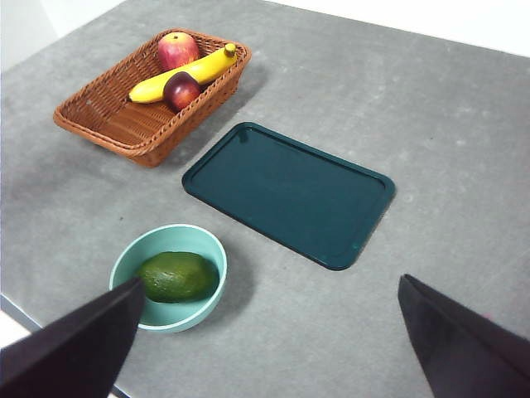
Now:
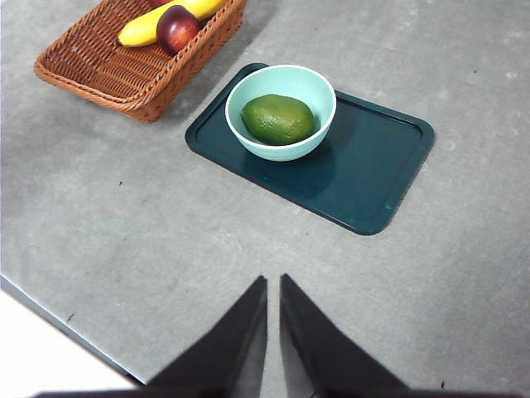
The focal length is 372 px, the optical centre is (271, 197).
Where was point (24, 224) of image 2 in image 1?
[29, 251]
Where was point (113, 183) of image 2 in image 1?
[114, 218]
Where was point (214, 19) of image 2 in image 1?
[213, 85]
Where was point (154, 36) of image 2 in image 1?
[161, 95]
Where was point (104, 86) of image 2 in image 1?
[113, 134]
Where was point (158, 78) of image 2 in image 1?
[163, 130]
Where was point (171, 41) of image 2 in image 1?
[175, 100]
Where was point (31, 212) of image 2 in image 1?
[36, 241]
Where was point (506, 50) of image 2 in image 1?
[457, 122]
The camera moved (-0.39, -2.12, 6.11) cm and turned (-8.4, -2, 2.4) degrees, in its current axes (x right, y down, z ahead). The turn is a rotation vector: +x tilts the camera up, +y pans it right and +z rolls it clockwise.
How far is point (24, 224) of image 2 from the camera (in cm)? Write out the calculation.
Same point in image 1: (29, 251)
Lens distortion: small
Corrected for the turn = (29, 251) rotated by (8.4, 2, -2.4) degrees = (51, 205)
Shift in x = 51 − 24 = 27 px
Pixels from centre = 51 − 271 = -220 px
Depth = (focal length × move right − pixels from centre × move ahead) / shift = (372 × (-0.39) − (-220) × 6.11) / 27 = (-145.08 − (-1344.2)) / 27 = 1199.12 / 27 = 44.4 cm
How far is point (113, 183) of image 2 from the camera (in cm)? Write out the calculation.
Same point in image 1: (114, 218)
Lens distortion: small
Corrected for the turn = (114, 218) rotated by (8.4, 2, -2.4) degrees = (129, 170)
Shift in x = 129 − 113 = 16 px
Pixels from centre = 129 − 271 = -142 px
Depth = (focal length × move right − pixels from centre × move ahead) / shift = (372 × (-0.39) − (-142) × 6.11) / 16 = (-145.08 − (-867.62)) / 16 = 722.54 / 16 = 45.2 cm
